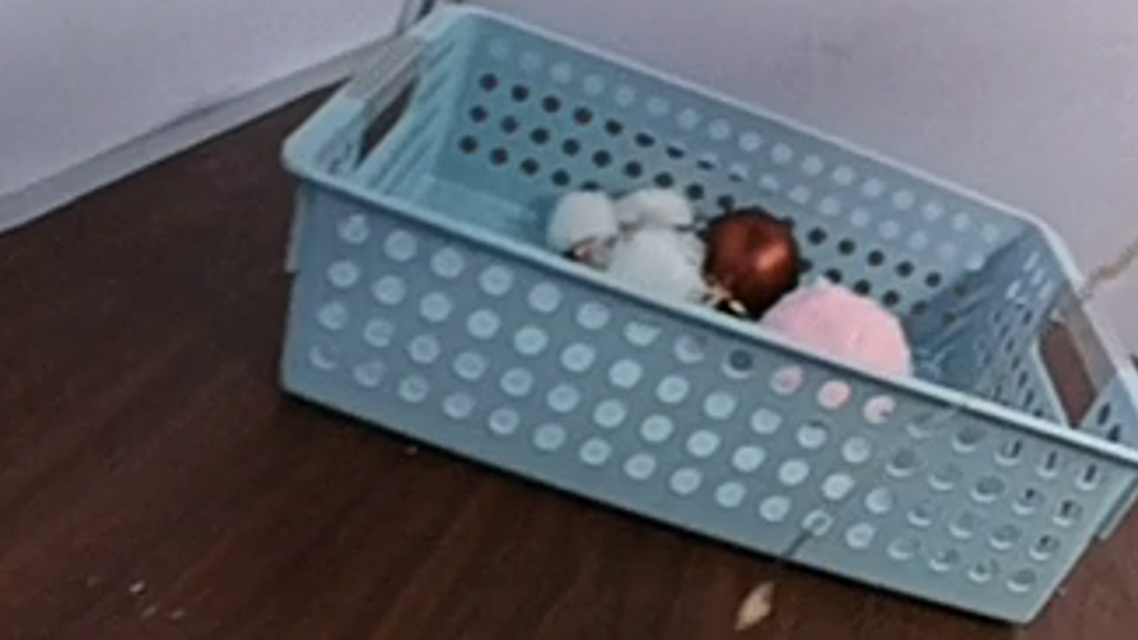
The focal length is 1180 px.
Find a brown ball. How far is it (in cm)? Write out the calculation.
Position in the image: (754, 260)
Opposite edges: (720, 287), (782, 225)
Size in the image = √((782 - 720)² + (287 - 225)²) = 88 px
True size ≈ 3.9 cm
Depth = focal length · true size / size in the image = 1180 · 3.9 / 88 = 52.3 cm
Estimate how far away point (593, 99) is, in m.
0.518
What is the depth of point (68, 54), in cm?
41.4
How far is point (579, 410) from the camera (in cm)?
35.3
